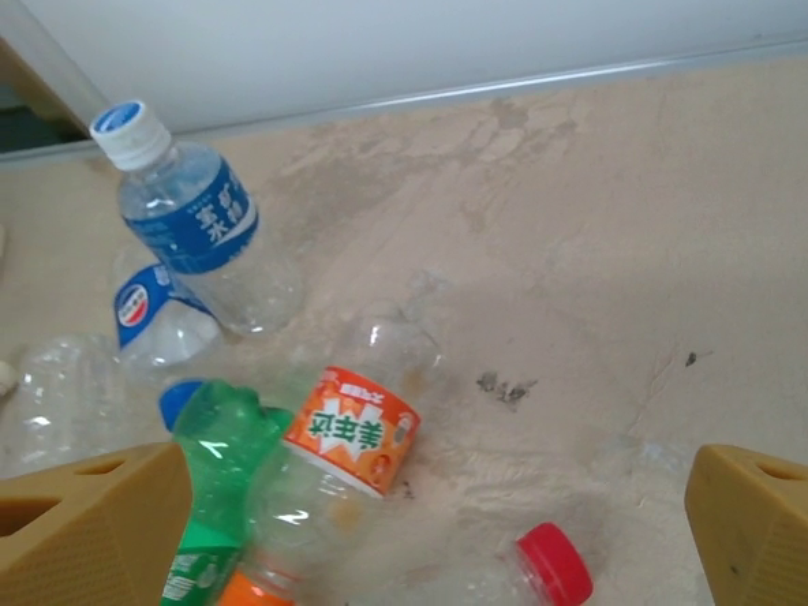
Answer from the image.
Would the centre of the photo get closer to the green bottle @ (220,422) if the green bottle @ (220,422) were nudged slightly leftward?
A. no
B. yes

A.

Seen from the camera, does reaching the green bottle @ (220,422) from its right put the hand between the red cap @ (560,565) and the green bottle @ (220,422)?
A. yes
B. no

A.

